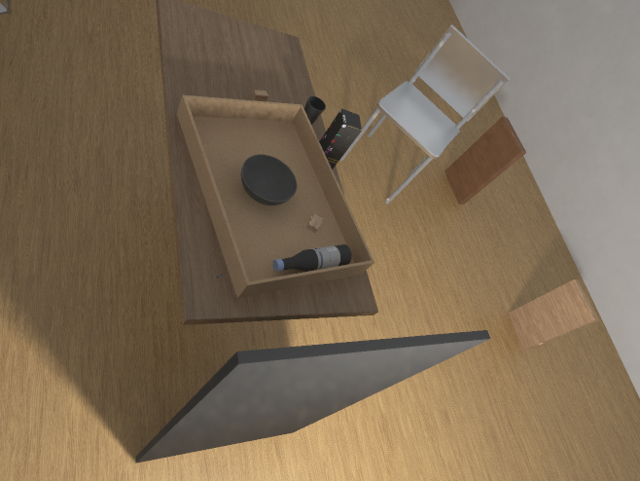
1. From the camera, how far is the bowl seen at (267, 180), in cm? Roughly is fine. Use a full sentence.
The camera is separated from the bowl seen at (267, 180) by 136 centimetres.
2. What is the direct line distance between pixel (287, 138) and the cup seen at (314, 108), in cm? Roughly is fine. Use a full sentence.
From pixel (287, 138) to the cup seen at (314, 108) it is 14 centimetres.
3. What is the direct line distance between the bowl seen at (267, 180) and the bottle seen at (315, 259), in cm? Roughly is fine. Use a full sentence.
The actual distance between the bowl seen at (267, 180) and the bottle seen at (315, 259) is close to 30 centimetres.
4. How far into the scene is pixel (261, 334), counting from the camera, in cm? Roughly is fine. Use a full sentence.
The distance from the camera to pixel (261, 334) is 192 centimetres.
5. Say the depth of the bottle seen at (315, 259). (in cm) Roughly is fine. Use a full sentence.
The range from the camera to the bottle seen at (315, 259) is 122 centimetres.
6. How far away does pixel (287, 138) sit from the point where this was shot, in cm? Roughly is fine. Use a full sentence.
In this image, the depth of pixel (287, 138) is roughly 150 centimetres.
